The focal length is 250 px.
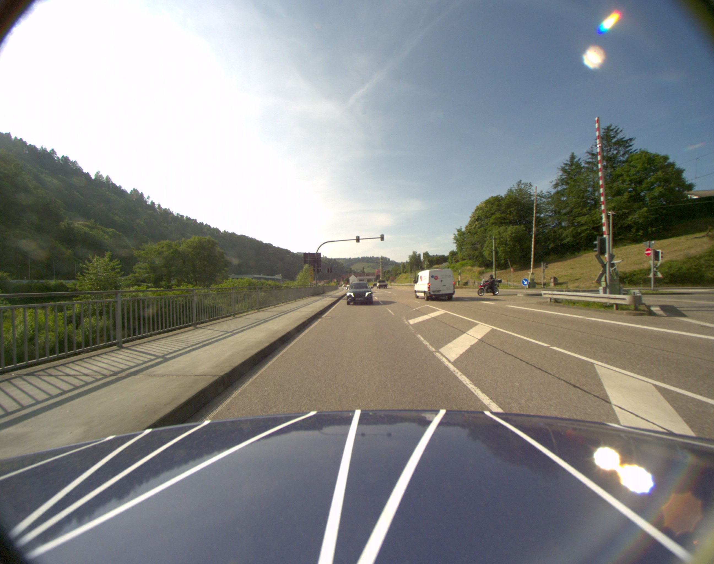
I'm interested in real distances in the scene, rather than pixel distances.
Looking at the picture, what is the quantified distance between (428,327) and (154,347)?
7.58 meters

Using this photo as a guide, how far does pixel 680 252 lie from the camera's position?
93.1 ft

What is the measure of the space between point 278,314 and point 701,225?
60.5m

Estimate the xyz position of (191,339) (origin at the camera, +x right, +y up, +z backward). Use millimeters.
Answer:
(-4462, -1460, -6692)

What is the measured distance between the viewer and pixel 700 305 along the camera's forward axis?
10.7 meters

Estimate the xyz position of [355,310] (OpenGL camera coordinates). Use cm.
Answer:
(-19, -154, -1487)

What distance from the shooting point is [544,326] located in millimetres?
7910

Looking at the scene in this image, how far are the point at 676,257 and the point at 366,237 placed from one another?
34.5 meters

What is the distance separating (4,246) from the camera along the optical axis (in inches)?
2812

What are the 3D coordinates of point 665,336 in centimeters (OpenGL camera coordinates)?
(746, -125, -610)

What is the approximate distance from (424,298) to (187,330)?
16741 mm

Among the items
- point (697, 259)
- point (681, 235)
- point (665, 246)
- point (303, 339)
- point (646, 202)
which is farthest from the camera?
point (646, 202)

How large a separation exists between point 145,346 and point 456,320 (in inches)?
372

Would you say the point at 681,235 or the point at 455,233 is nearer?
the point at 681,235

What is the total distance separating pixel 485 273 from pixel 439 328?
50.7 metres

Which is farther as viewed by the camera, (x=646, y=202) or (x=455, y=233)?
(x=455, y=233)

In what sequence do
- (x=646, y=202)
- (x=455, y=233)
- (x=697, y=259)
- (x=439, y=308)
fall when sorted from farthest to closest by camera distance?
(x=455, y=233) > (x=646, y=202) > (x=697, y=259) > (x=439, y=308)

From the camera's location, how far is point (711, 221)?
36.7 m

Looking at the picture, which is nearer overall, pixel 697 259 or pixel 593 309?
pixel 593 309

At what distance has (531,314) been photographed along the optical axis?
10458mm

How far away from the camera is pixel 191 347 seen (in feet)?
19.4

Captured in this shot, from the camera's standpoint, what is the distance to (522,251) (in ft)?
150

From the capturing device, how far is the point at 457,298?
17.2 meters
